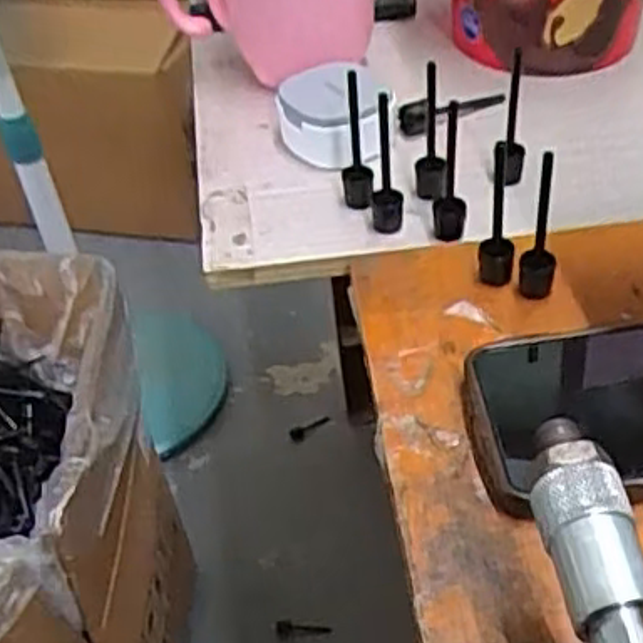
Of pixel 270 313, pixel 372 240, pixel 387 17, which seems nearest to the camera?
pixel 372 240

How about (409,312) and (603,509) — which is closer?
(603,509)

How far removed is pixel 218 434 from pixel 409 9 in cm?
86.3

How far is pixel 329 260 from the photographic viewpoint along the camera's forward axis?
431mm

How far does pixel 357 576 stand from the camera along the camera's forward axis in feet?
3.710

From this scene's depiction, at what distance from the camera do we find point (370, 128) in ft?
1.550

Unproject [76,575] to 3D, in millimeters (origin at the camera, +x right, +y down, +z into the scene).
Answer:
(-182, 189, 697)

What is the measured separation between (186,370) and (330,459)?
30.1cm

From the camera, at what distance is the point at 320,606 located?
109.2 centimetres

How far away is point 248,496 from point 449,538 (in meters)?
0.988

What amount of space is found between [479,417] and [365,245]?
0.127 m

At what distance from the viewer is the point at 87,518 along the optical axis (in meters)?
0.683

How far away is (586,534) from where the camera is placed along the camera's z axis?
21.8cm

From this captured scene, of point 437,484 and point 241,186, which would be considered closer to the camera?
point 437,484

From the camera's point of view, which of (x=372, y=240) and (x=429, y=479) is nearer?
(x=429, y=479)

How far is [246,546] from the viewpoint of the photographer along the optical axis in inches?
48.09

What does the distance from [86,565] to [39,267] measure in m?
0.311

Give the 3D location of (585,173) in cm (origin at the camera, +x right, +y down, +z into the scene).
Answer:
(13.2, -7.3, 47.6)

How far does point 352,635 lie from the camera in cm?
107.6

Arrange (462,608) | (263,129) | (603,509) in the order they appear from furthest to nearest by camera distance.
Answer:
1. (263,129)
2. (462,608)
3. (603,509)

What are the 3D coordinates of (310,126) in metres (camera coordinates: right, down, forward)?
(-0.004, -0.093, 0.479)

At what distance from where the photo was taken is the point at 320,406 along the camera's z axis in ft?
4.435

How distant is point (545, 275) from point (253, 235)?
13.6 centimetres
